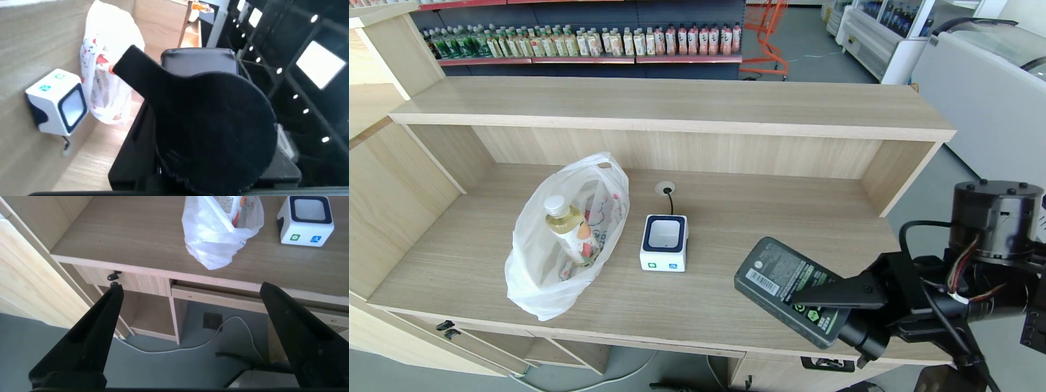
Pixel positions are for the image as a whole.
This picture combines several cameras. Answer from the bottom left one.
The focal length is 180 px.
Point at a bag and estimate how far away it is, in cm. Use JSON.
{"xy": [219, 228], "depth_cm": 31.7}
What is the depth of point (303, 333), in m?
0.09
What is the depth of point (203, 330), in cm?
107.1
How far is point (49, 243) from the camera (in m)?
0.46
